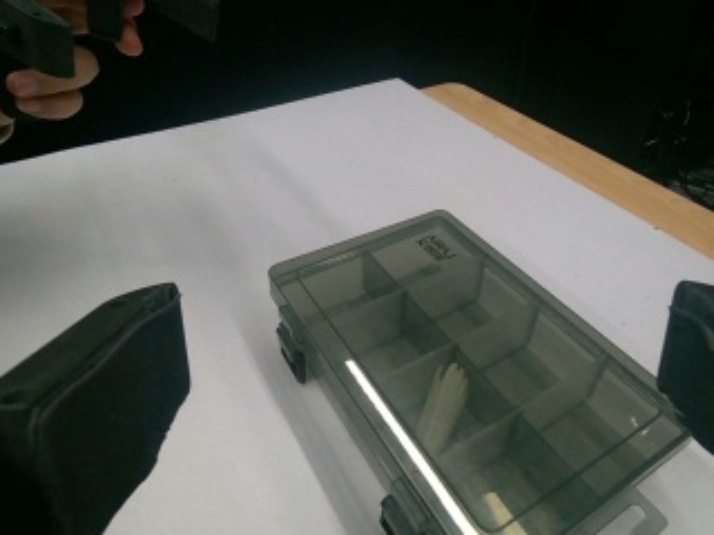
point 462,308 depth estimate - 33 cm
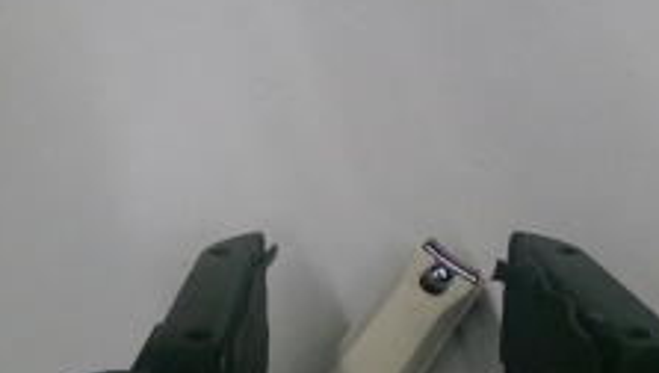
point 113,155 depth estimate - 13 cm
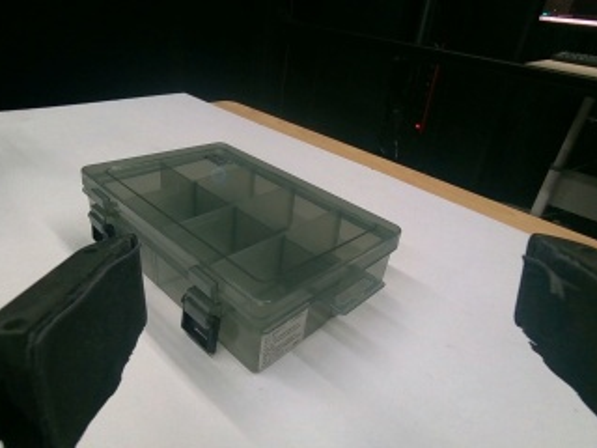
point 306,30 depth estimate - 128 cm
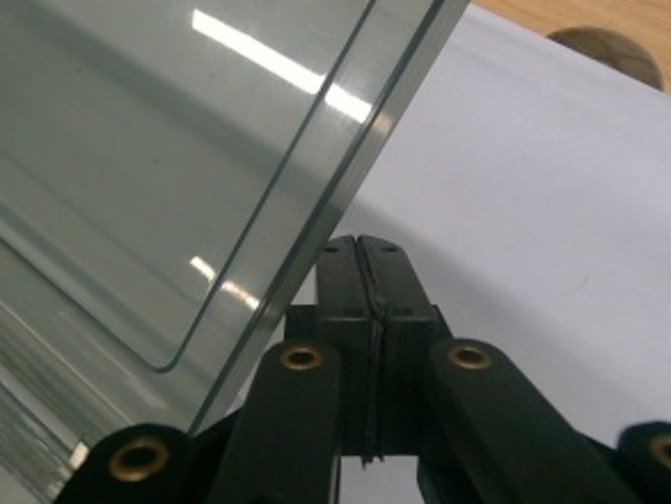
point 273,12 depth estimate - 18 cm
